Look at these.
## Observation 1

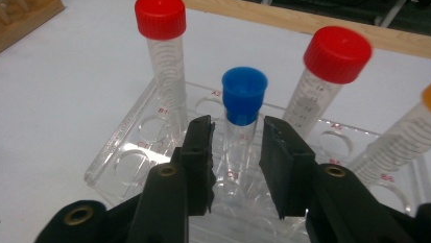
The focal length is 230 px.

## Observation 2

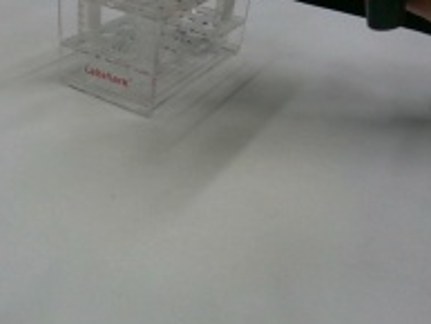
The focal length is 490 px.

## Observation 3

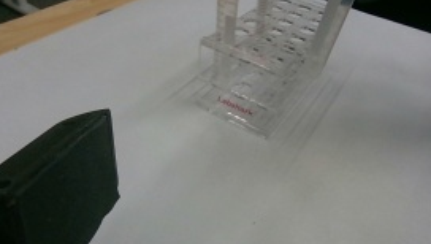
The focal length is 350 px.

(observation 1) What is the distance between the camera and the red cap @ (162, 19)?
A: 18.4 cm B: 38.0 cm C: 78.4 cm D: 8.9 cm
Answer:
D
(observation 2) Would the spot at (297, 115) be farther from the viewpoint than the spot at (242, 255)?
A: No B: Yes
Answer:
B
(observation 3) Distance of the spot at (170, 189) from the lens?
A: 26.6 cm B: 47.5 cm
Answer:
A
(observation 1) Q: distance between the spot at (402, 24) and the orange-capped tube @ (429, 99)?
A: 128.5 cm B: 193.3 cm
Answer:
B
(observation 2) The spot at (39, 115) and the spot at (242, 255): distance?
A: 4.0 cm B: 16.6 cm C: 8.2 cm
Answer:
B
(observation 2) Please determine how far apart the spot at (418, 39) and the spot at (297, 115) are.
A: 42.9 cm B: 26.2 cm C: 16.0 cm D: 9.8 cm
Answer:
B
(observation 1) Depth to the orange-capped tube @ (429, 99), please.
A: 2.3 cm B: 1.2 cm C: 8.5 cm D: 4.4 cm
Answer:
C
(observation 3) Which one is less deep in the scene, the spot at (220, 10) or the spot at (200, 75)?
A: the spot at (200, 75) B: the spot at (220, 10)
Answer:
B
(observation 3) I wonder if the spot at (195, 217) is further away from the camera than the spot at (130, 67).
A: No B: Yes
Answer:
A
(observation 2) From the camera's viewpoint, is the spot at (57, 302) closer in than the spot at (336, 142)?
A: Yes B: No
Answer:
A
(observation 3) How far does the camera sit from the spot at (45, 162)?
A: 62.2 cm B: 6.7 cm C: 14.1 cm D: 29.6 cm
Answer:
B
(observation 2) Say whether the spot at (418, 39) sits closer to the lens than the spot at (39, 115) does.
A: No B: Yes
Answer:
A
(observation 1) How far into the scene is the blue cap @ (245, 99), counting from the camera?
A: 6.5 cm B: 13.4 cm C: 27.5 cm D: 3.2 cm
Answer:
A
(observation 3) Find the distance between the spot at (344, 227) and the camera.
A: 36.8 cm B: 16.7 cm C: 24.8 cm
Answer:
C
